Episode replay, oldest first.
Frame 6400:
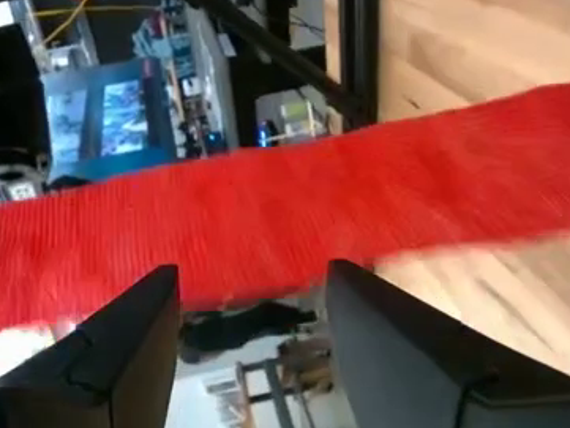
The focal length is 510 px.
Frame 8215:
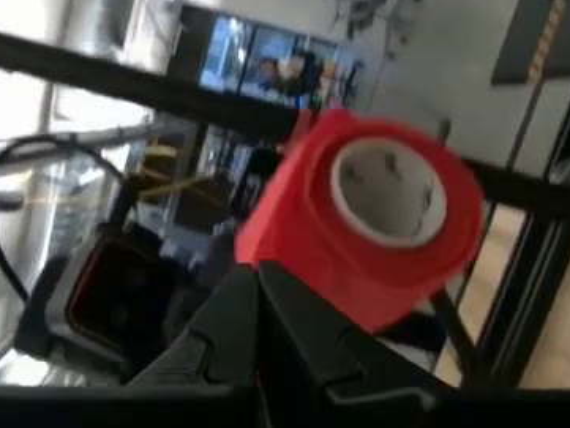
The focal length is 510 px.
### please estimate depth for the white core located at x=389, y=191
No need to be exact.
13 cm

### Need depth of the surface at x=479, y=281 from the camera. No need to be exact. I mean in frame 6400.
52 cm

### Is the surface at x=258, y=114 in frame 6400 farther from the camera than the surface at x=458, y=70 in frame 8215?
no

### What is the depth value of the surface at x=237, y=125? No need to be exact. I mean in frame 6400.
106 cm

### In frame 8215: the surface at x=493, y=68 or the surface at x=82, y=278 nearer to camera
the surface at x=82, y=278

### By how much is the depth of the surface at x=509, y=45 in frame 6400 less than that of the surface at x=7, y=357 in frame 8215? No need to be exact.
379 cm

